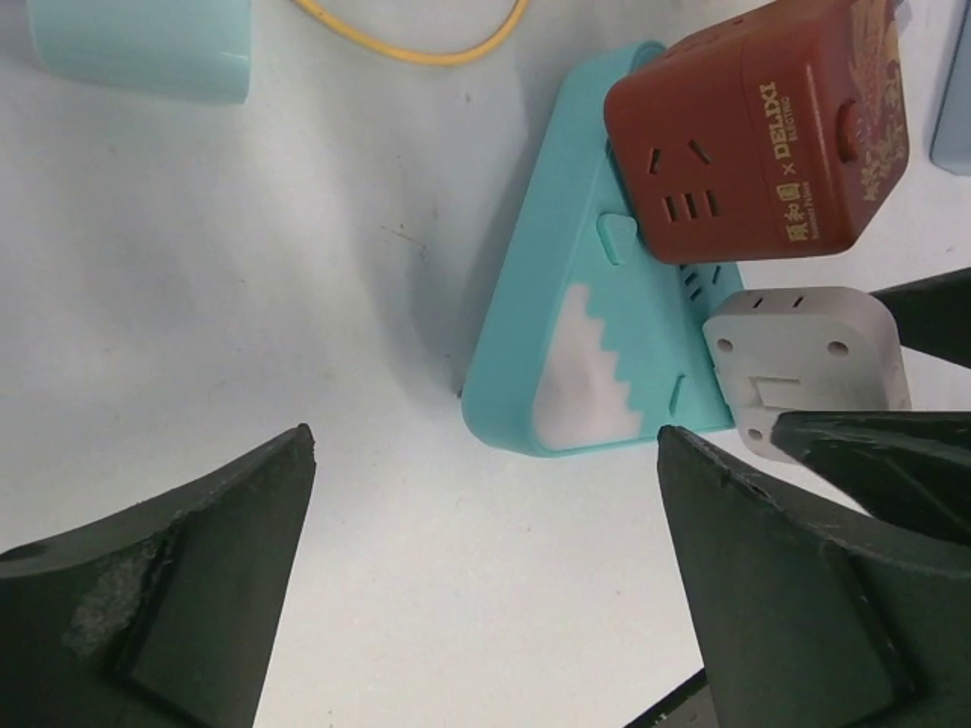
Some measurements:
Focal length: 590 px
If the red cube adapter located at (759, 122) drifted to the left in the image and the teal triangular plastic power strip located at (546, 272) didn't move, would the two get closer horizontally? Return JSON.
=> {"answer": "yes"}
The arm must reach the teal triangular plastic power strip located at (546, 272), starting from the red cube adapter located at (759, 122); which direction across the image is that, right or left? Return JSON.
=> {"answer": "left"}
